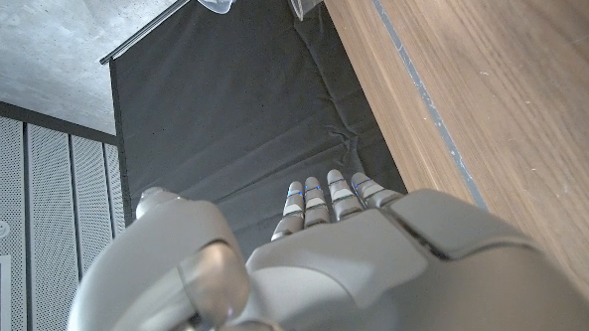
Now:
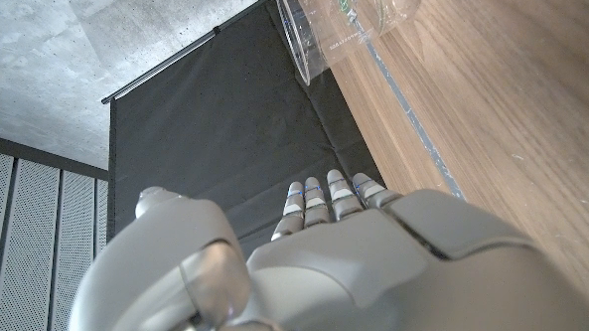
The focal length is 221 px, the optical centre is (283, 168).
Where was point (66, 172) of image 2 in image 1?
[74, 137]
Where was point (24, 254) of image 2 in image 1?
[48, 213]
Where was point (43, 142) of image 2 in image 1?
[48, 107]
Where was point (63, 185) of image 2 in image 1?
[73, 149]
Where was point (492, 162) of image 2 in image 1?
[467, 84]
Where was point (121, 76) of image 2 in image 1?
[116, 33]
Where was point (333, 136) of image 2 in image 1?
[332, 87]
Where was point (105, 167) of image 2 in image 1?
[111, 131]
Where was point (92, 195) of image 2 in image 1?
[102, 159]
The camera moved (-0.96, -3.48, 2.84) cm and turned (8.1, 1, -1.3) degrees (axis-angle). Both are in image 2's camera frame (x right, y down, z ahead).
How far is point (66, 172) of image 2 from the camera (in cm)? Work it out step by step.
Match in image 1: (74, 137)
Lens distortion: small
With the camera's turn undone = (74, 137) rotated by (-8.1, -1, 1.3) degrees = (69, 163)
Shift in y = 163 - 172 = -9 px, too small to triangulate
Depth by eye: about 132.8 cm
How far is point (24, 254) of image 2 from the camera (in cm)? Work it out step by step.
Match in image 1: (48, 213)
Lens distortion: small, but non-square pixels can throw off triangulation
Depth by eye: about 103.7 cm
